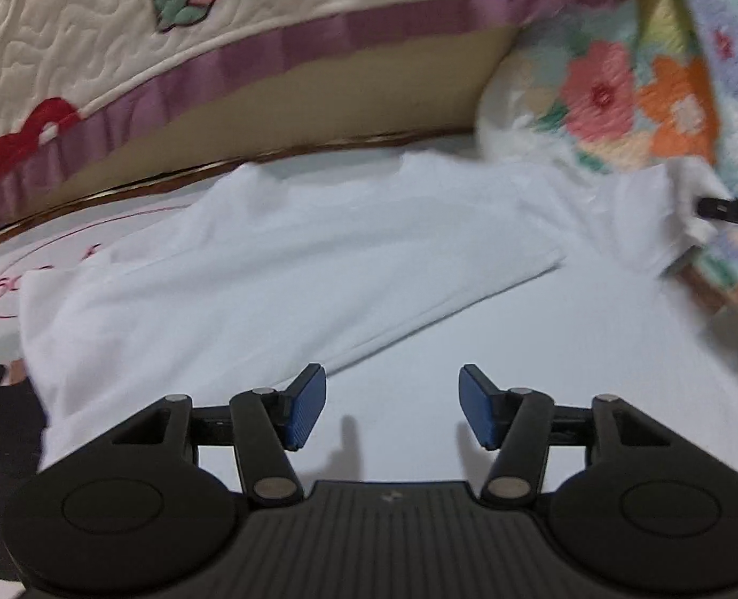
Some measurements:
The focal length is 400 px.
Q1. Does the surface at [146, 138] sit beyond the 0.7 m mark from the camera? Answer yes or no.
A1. no

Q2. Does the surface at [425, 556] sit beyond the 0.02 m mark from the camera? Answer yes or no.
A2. yes

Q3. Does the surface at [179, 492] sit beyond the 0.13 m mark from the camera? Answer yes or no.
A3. no

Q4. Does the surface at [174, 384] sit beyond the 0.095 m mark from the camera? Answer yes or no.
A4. yes

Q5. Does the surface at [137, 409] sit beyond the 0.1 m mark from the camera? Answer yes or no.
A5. yes

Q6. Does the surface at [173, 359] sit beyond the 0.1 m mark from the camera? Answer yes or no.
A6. yes

